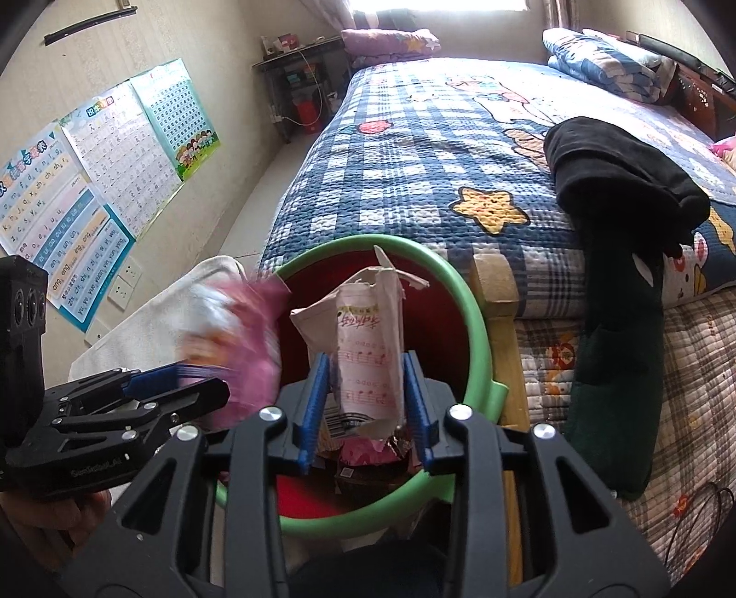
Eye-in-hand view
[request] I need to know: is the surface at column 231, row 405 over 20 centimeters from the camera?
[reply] No.
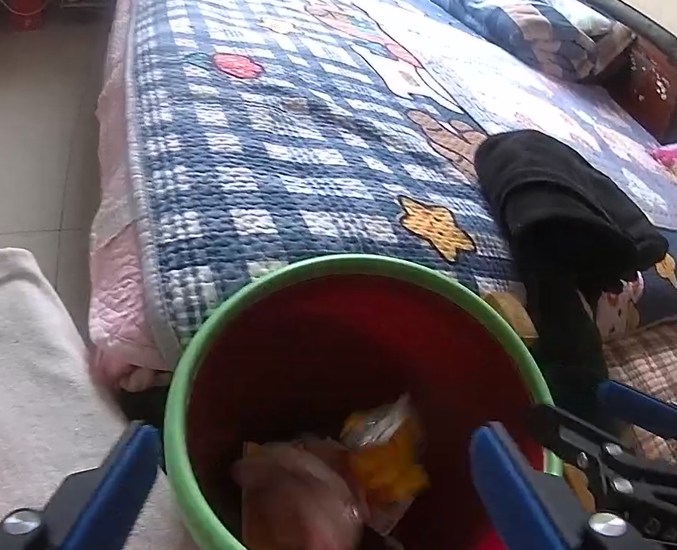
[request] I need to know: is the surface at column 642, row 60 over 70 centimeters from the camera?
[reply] Yes.
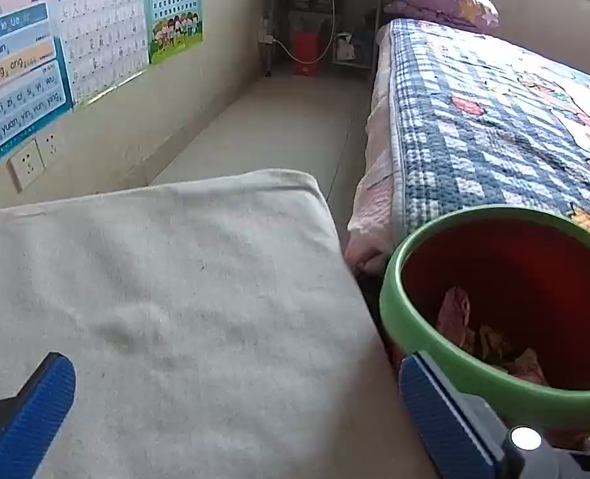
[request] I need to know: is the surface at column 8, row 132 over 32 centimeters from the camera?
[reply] Yes.
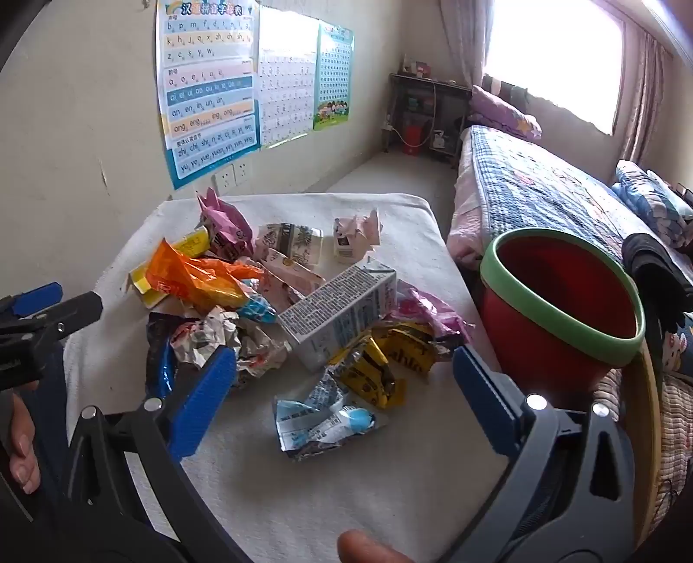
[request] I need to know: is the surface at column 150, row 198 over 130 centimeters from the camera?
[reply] No.
